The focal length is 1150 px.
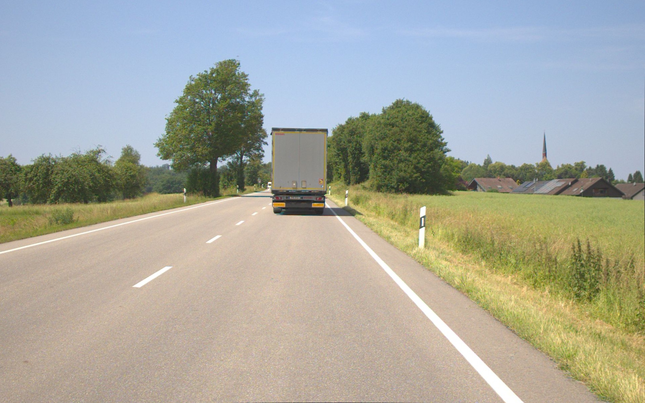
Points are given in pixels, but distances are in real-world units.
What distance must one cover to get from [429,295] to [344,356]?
5.76 m

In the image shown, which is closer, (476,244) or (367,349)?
(367,349)

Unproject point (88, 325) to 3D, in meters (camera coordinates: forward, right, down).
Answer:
(12.09, -2.43, 1.34)

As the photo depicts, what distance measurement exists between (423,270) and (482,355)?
31.5 ft

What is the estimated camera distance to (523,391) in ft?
27.8

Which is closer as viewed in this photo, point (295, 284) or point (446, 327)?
point (446, 327)

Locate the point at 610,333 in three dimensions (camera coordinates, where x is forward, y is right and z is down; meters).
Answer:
(12.49, 3.15, 1.47)

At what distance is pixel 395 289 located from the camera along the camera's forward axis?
16.5 metres

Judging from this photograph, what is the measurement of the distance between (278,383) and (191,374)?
74 cm

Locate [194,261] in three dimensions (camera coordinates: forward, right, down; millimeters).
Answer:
(21700, -2379, 1193)

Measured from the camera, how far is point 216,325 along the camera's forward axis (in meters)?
12.2

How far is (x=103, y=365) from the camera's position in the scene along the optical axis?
9613 mm

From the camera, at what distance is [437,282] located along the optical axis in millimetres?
17672

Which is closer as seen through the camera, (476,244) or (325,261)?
(325,261)

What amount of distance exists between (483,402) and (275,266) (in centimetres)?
1237

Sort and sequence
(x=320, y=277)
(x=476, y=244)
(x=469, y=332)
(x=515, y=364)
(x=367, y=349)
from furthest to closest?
(x=476, y=244)
(x=320, y=277)
(x=469, y=332)
(x=367, y=349)
(x=515, y=364)

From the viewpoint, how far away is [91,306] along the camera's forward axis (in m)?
13.9

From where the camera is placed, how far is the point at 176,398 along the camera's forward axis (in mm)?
8252

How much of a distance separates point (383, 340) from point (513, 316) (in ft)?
7.69

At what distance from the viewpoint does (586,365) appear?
372 inches

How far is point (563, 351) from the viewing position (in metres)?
10.2

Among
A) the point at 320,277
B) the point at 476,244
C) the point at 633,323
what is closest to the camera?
the point at 633,323

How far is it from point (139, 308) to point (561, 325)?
16.4 feet
